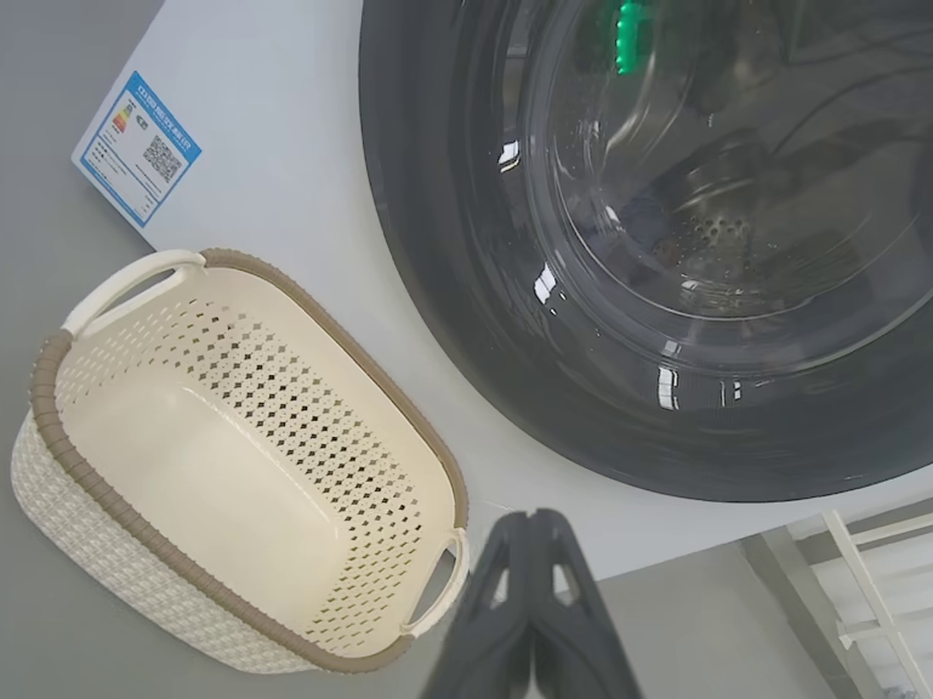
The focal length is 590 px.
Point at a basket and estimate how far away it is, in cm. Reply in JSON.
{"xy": [237, 477], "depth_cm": 49.8}
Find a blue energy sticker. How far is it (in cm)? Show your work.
Pixel: (140, 153)
Opposite edges: (106, 115), (174, 187)
Span in the image = √((174 - 106)² + (187 - 115)²) = 99 px
Real span ≈ 6.9 cm
Distance from the camera = focal length · real span / span in the image = 590 · 6.9 / 99 = 41.1 cm
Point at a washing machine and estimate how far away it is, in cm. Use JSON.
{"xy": [755, 253], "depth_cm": 40.6}
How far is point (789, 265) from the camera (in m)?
0.404
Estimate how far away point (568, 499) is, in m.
0.544
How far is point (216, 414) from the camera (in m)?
0.497
